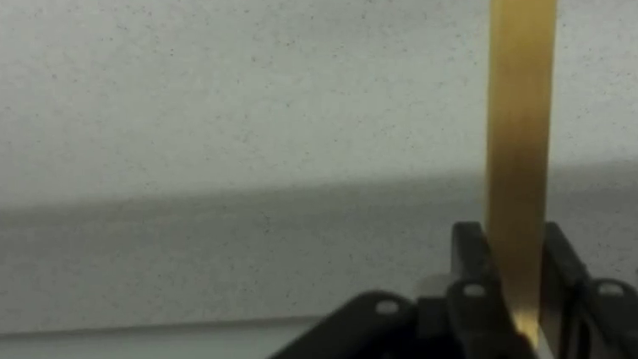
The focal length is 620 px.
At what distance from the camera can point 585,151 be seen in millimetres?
458

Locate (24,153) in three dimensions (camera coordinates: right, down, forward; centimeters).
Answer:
(-22.7, -2.0, 51.3)

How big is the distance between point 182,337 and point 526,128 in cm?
45.3

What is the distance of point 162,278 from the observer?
1.830 ft

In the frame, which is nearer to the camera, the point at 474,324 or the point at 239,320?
the point at 474,324

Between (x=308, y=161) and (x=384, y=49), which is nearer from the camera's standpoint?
(x=384, y=49)

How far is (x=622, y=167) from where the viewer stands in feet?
1.54

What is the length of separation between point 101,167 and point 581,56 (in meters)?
0.38

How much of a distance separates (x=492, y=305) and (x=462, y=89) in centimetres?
31.2

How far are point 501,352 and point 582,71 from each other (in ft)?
1.11

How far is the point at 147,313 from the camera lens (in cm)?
54.7

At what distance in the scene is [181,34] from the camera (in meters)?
0.39

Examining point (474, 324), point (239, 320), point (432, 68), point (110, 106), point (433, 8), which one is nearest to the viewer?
point (474, 324)

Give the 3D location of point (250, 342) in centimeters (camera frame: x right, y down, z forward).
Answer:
(-5.5, 13.3, 51.5)

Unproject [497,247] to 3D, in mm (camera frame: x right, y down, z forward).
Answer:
(44, 17, 147)

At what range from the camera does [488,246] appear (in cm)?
14.7

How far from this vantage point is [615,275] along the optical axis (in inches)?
18.02

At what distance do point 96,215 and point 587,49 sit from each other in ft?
1.45

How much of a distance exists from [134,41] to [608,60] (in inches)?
11.73

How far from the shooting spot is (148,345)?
1.766ft

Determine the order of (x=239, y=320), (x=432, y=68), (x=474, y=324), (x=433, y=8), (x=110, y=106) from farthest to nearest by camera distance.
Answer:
(x=239, y=320) → (x=110, y=106) → (x=432, y=68) → (x=433, y=8) → (x=474, y=324)

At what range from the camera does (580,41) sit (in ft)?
1.21

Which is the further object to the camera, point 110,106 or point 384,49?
point 110,106
